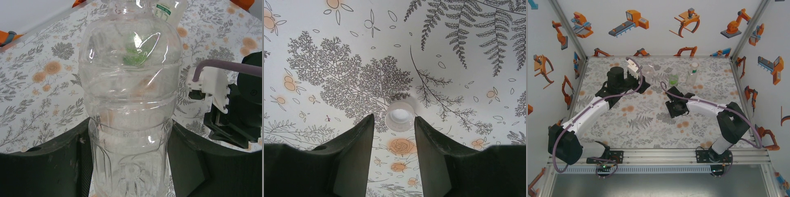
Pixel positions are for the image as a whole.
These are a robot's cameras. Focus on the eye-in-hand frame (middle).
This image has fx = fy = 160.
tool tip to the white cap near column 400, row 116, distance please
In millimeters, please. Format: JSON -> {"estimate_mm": 24}
